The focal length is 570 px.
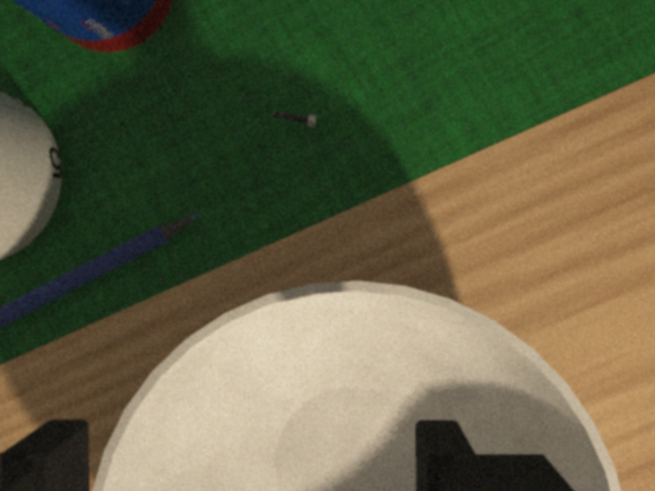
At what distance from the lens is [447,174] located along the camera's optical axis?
0.777 ft

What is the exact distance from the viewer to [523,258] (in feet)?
0.78

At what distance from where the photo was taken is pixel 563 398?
0.560ft

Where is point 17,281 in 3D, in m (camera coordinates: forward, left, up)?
(0.246, 0.133, -0.015)

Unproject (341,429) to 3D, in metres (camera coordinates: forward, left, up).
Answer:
(0.237, -0.006, -0.075)

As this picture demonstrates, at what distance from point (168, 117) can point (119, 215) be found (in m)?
0.05

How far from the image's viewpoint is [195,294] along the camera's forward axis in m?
0.24

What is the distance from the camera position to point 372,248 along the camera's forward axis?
0.784 feet

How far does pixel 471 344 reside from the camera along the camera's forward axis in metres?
0.20

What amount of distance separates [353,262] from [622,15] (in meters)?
0.15

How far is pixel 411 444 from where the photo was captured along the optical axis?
9.29 inches

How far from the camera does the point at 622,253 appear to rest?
23.4 cm
